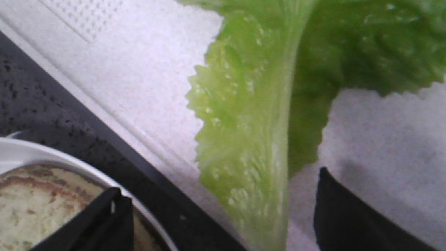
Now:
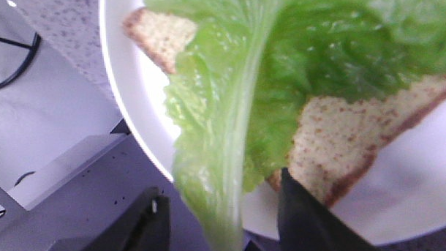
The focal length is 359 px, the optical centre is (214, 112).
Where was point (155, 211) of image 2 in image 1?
on the gripper
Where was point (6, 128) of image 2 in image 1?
out of view
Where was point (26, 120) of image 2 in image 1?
out of view
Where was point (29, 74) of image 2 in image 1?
out of view
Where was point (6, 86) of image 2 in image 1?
out of view
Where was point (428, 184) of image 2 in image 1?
out of view
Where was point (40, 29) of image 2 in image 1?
out of view
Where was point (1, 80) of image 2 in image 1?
out of view
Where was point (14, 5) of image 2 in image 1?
out of view
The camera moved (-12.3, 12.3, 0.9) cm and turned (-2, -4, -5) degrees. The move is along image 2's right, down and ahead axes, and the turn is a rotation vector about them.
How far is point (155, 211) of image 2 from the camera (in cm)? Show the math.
Same point in image 1: it moves with the camera, so can't triangulate
Estimated depth ≈ 9.7 cm
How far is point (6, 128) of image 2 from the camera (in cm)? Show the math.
Same point in image 1: out of view, so can't triangulate
Estimated depth ≈ 116.7 cm
